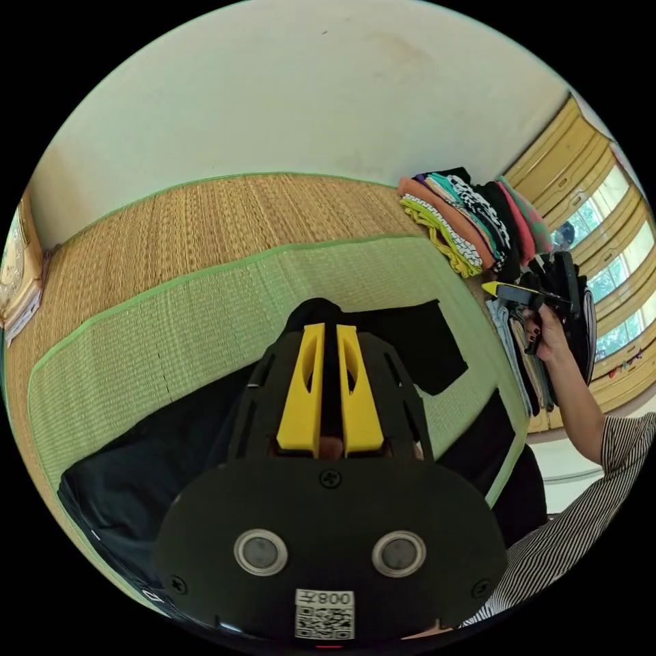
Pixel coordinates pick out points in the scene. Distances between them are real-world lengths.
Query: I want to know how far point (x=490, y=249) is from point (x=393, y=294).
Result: 41.9 cm.
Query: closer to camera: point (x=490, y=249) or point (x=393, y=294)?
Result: Point (x=393, y=294).
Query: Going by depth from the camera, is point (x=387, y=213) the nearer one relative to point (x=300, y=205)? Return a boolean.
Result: False
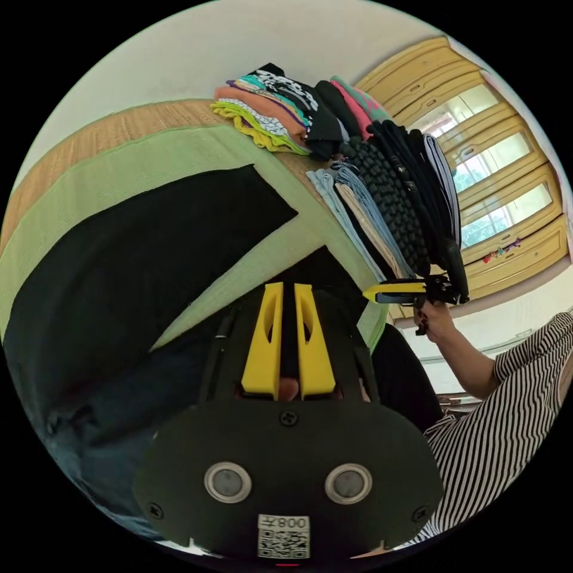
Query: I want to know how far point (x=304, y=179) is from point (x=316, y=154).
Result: 8.6 cm.
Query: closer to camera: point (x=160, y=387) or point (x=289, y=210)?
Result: Point (x=160, y=387).
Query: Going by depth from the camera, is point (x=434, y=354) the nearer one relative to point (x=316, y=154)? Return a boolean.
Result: False
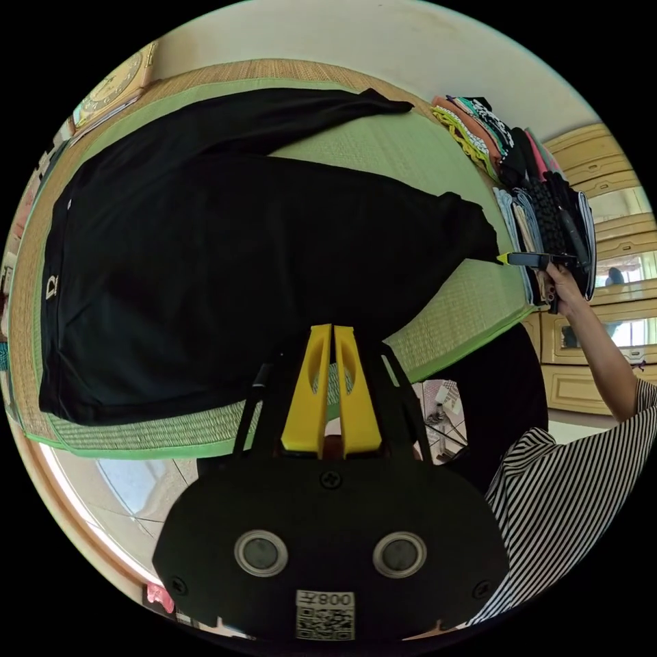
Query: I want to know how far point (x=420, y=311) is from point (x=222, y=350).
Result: 23.7 cm.
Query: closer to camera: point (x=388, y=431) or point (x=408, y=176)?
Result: Point (x=388, y=431).
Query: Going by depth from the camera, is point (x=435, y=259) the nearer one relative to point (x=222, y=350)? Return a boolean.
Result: False
